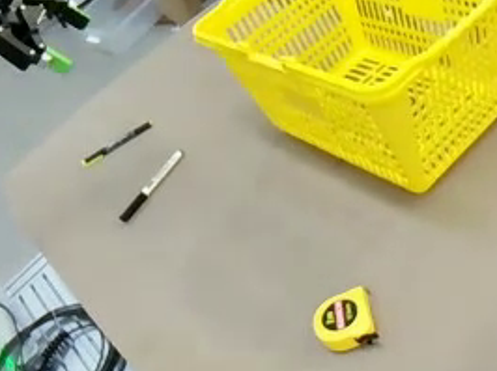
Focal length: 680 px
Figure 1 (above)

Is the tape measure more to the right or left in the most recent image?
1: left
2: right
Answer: 2
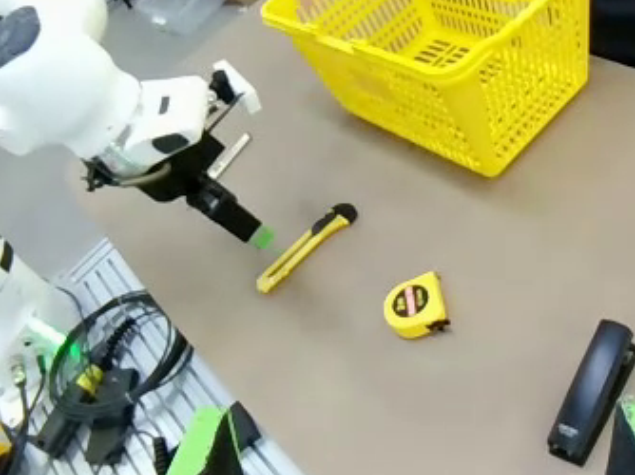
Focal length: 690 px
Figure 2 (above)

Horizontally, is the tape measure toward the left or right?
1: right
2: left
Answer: 1
